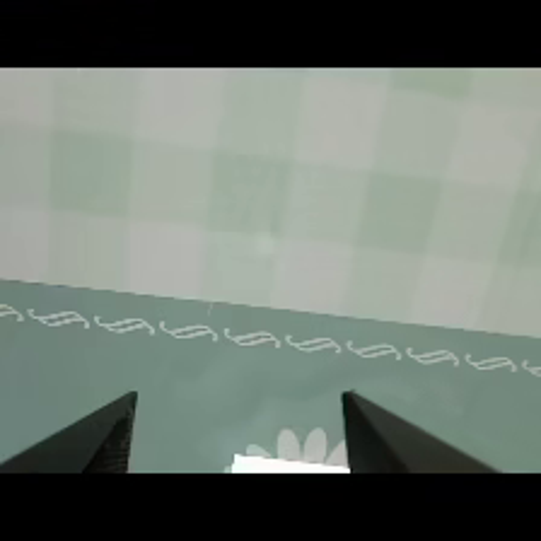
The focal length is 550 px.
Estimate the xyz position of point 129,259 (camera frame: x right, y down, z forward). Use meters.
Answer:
(-0.057, -0.022, 0.298)

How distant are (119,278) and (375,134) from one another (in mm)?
155

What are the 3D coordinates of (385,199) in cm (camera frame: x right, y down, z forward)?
(8.0, -5.4, 29.6)

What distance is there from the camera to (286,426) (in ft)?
1.112

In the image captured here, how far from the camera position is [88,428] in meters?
0.158

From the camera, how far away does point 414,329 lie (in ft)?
1.064

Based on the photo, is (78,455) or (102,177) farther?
(102,177)

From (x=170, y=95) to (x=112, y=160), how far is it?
0.043 metres

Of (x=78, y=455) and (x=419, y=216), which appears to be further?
(x=419, y=216)

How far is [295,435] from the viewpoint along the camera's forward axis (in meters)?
0.342

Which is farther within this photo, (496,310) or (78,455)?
(496,310)

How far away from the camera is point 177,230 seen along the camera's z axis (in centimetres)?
29.5

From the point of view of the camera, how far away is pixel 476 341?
0.325 metres

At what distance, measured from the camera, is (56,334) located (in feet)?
1.016

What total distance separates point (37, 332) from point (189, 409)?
9.8cm

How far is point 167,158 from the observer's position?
0.282 m

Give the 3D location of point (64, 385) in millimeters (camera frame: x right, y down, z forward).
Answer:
(-99, 49, 320)

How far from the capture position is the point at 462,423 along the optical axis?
347 mm

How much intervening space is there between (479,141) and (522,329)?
11.4cm

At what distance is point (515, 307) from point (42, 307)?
27.0 centimetres

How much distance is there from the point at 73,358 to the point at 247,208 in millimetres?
130
